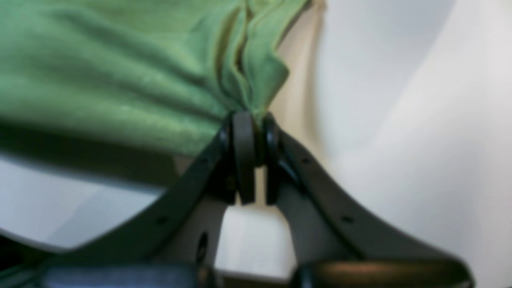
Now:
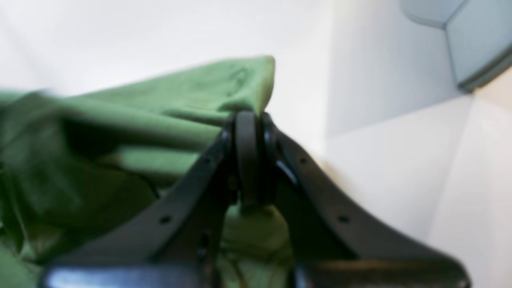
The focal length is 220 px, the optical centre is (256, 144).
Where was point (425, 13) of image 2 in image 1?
out of view
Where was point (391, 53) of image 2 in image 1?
out of view
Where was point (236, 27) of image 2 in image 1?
out of view
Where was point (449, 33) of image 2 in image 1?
out of view
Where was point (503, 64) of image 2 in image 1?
out of view
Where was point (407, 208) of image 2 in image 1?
[404, 36]
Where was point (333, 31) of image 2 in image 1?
out of view
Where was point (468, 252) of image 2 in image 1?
[458, 83]
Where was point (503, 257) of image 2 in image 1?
[492, 92]
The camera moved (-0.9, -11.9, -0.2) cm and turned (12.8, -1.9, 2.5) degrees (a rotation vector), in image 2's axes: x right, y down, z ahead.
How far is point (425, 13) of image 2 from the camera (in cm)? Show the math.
Match in image 1: out of view, so can't triangulate
Depth by eye ~ 29.9 cm
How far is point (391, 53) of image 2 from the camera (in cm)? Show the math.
Match in image 1: out of view, so can't triangulate
Depth by eye ~ 27.5 cm
